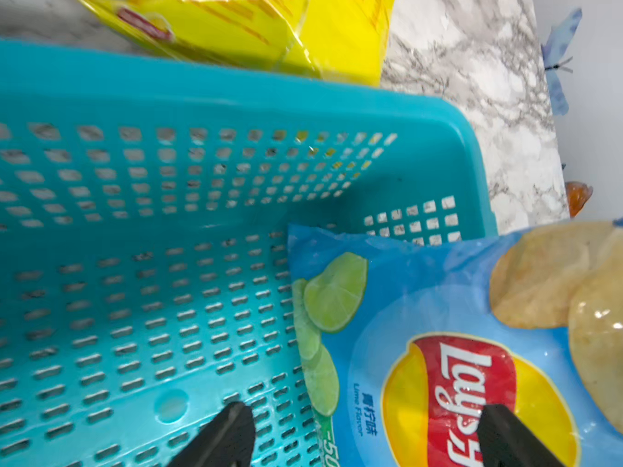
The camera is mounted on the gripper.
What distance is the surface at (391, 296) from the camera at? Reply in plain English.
Looking through the camera, the surface at (391, 296) is about 13.9 cm away.
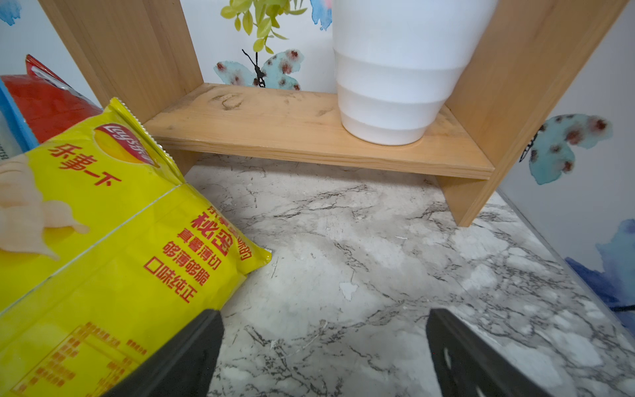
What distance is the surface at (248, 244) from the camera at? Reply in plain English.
Looking through the camera, the surface at (248, 244) is about 18.7 cm away.
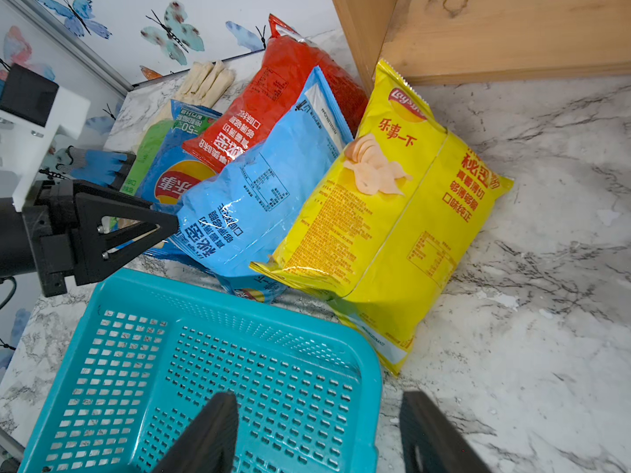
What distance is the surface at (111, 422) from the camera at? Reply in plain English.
Looking through the camera, the surface at (111, 422) is about 34.5 cm away.
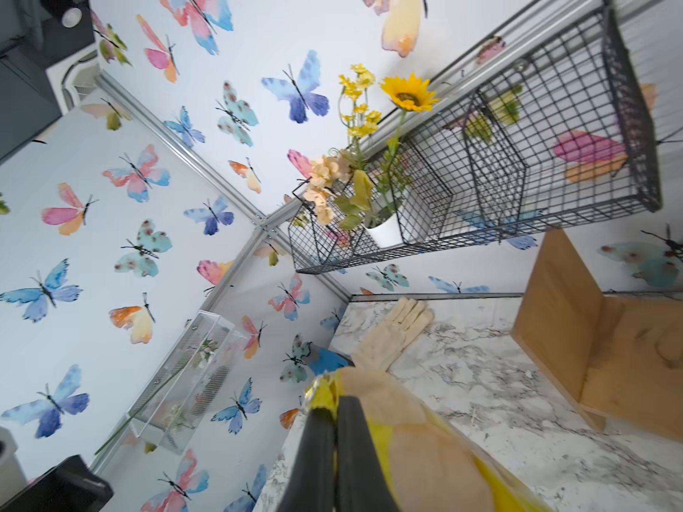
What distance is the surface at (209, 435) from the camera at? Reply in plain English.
Looking through the camera, the surface at (209, 435) is about 77.8 cm away.
